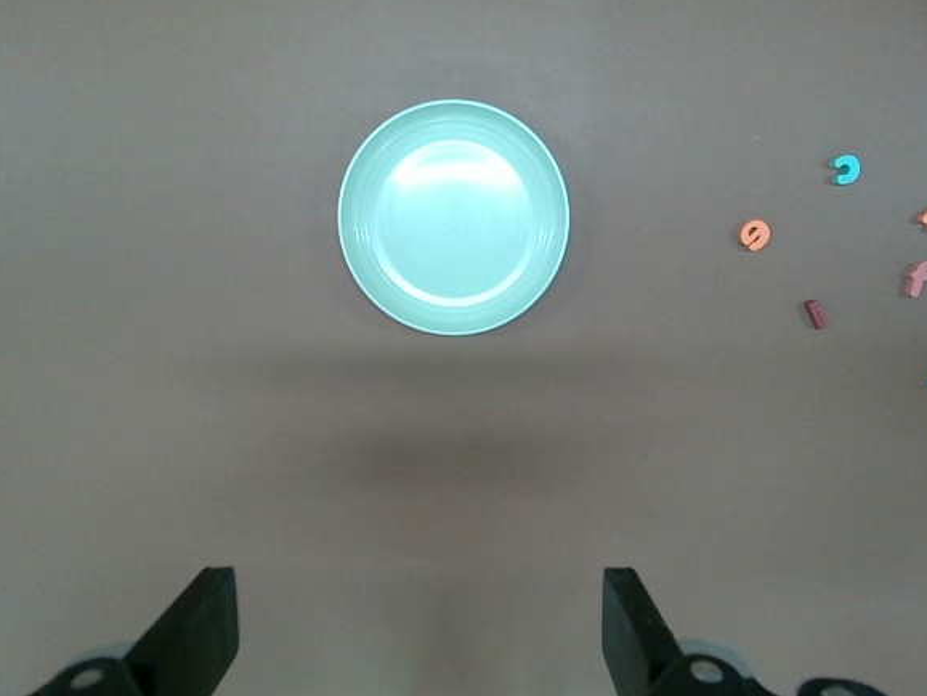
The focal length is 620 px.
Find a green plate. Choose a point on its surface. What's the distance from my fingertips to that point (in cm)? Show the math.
Where the fingertips would meet: at (421, 580), depth ≈ 16.4 cm
Green plate: at (453, 202), depth ≈ 54.3 cm
Ahead = object depth − fingertip depth = 54.3 − 16.4 = 37.9 cm
Right of the fingertips ≈ 0.4 cm
Down from the fingertips ≈ -18.7 cm
Distance = √(ahead² + right² + down²) = √(37.9² + 0.4² + (-18.7)²) = 42.3 cm
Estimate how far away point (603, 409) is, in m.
0.586
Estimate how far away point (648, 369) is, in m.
0.580
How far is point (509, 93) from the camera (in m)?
0.531
